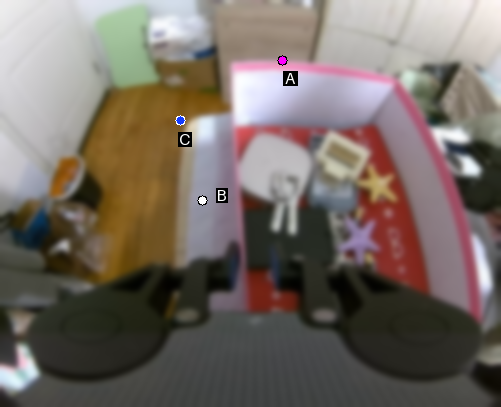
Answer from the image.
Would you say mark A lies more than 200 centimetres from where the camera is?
No
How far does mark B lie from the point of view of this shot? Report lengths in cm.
Approximately 25.8 centimetres
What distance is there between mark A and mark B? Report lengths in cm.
Approximately 102.1 centimetres
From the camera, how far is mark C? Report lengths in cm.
Approximately 122.0 centimetres
